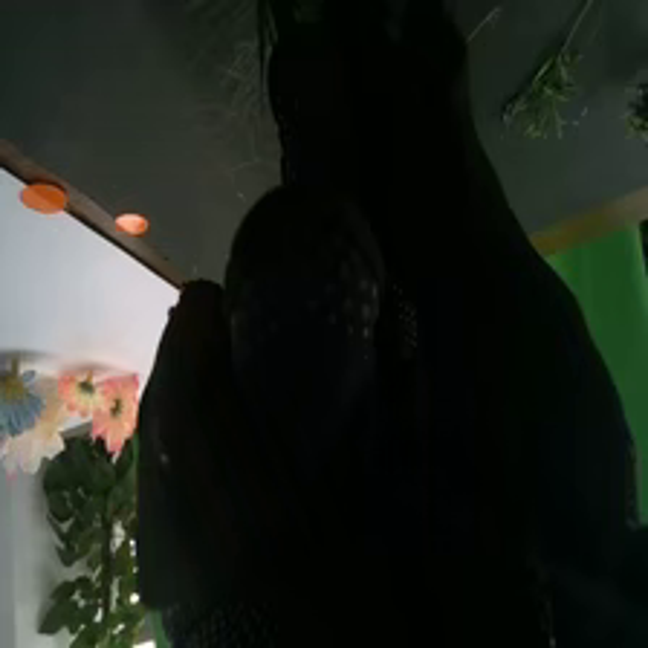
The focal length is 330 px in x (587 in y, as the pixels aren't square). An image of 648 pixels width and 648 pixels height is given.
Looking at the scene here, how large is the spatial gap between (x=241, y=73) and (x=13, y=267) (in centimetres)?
11.9

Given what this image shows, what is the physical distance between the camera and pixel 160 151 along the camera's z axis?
0.390 ft

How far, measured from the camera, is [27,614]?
7.476 ft

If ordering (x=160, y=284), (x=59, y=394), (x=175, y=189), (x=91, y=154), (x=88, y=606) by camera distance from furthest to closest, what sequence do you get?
(x=88, y=606) > (x=59, y=394) > (x=160, y=284) > (x=175, y=189) > (x=91, y=154)

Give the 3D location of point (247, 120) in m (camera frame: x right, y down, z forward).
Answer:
(-0.029, -0.042, 0.119)

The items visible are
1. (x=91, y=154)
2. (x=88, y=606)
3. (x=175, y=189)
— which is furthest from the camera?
(x=88, y=606)

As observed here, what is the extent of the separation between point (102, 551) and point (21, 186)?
3.169m

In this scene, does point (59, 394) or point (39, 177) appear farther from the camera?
point (59, 394)

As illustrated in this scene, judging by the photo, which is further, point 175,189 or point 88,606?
point 88,606

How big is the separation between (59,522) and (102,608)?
1.681 ft

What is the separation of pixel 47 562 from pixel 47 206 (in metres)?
3.229

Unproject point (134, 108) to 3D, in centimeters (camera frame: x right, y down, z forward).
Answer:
(-6.1, -3.8, 10.3)

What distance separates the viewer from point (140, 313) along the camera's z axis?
0.217 m

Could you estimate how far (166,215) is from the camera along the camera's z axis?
14.7 cm

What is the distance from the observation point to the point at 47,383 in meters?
0.257

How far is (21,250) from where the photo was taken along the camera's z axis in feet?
0.443

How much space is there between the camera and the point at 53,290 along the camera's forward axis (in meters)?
0.164

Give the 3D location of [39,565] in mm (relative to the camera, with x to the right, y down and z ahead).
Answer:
(-2113, 1005, 2381)

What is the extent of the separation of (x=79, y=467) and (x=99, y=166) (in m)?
3.216

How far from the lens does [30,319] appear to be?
0.180 m

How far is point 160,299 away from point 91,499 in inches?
121.01

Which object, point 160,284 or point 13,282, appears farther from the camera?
point 160,284

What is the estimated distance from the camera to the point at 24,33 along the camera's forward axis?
8.0 cm
